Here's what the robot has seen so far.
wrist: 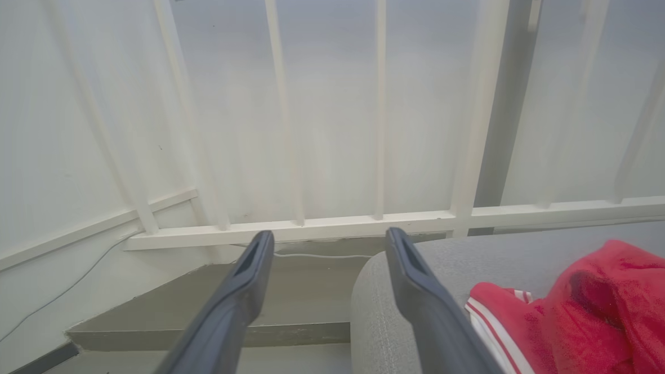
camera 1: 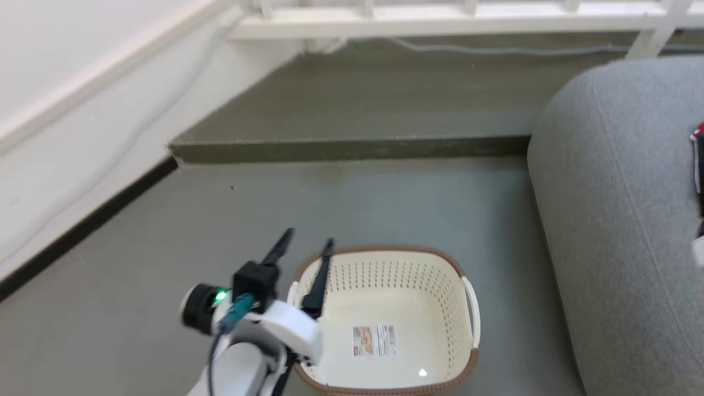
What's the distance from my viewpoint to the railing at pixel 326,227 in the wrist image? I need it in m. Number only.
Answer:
0.708
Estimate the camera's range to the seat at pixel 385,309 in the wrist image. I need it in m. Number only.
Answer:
0.355
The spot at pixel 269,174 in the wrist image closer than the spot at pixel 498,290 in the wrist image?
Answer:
no
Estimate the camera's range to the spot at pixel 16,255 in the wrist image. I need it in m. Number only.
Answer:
0.556
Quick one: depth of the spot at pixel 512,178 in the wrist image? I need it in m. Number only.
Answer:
0.840
